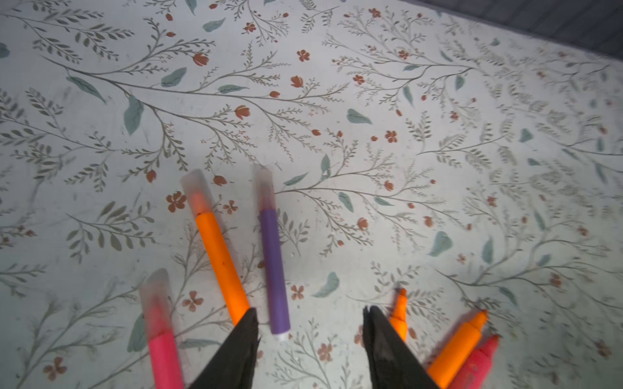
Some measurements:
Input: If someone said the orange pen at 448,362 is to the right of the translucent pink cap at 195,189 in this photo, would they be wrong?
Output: No
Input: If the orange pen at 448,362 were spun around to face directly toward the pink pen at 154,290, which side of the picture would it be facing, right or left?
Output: Left
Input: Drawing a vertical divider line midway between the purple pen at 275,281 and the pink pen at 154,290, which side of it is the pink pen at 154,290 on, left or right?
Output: Left
